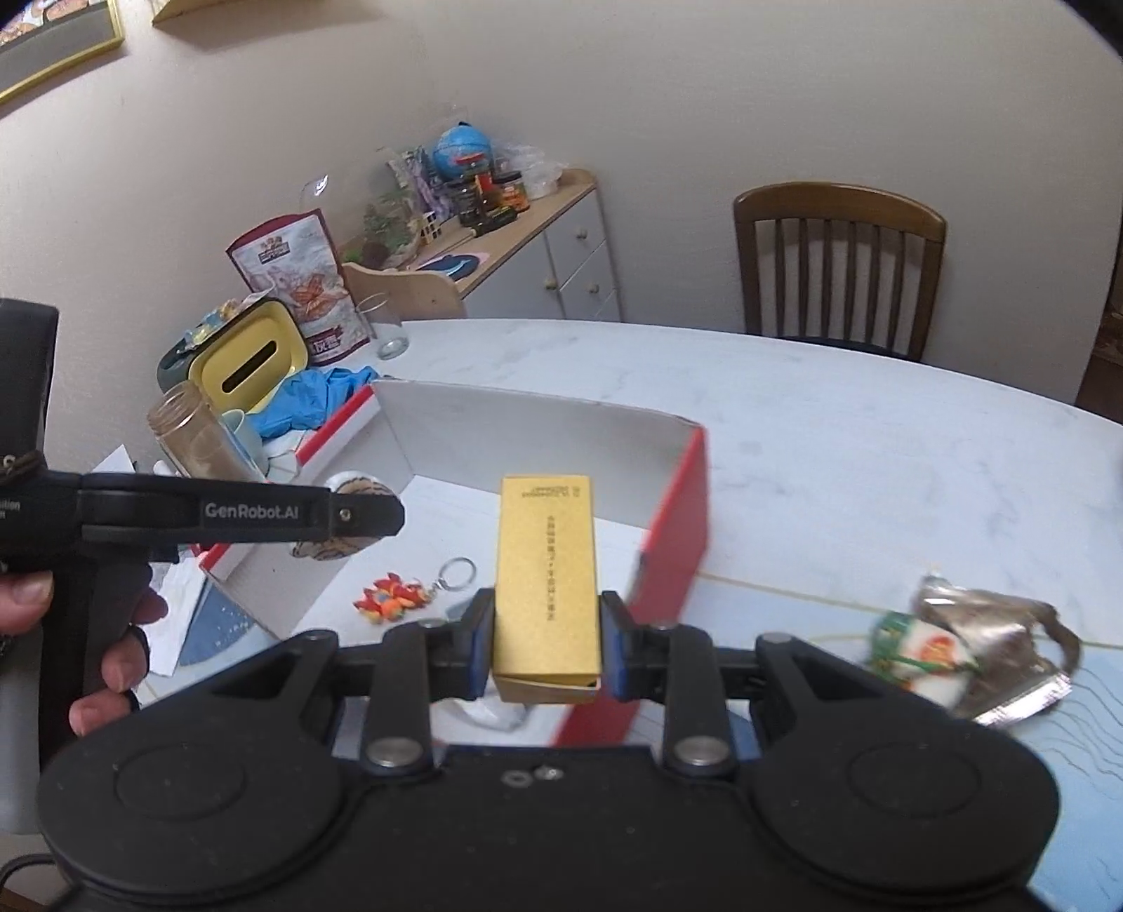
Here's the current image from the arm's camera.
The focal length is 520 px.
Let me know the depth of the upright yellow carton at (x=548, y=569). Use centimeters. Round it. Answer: 14 centimeters
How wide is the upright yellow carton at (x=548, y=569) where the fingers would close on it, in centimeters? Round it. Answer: 3 centimeters
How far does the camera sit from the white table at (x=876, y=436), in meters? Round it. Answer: 0.39 meters
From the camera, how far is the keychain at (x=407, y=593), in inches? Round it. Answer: 15 inches
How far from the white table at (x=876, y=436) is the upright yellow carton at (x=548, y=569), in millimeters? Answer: 378 millimeters
